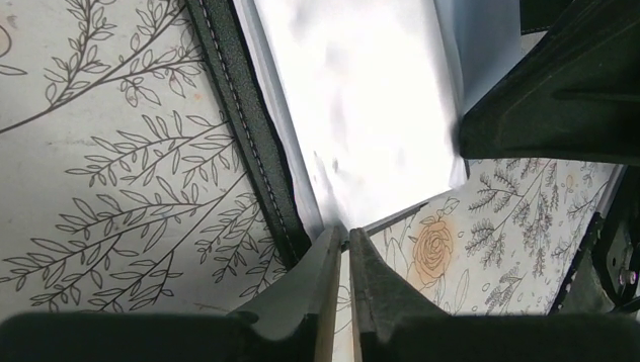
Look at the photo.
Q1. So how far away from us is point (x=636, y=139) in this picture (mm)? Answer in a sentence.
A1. Point (x=636, y=139) sits 146 mm from the camera.

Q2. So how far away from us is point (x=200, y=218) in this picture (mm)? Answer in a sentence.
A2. Looking through the camera, point (x=200, y=218) is about 127 mm away.

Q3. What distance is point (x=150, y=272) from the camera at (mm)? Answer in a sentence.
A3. The depth of point (x=150, y=272) is 119 mm.

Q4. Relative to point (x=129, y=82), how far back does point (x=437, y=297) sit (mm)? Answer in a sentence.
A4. The camera's distance to point (x=437, y=297) is greater than its distance to point (x=129, y=82) by 78 mm.

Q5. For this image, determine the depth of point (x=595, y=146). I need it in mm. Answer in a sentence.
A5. Point (x=595, y=146) appears at a camera distance of 149 mm.

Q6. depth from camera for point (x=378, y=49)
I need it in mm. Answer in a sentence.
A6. Point (x=378, y=49) sits 148 mm from the camera.

